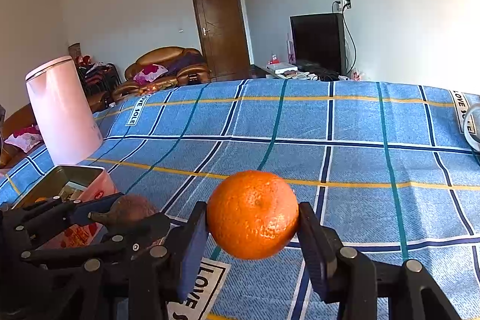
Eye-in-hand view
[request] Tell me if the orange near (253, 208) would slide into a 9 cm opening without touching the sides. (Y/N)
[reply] Y
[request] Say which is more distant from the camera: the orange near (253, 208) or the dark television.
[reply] Probably the dark television.
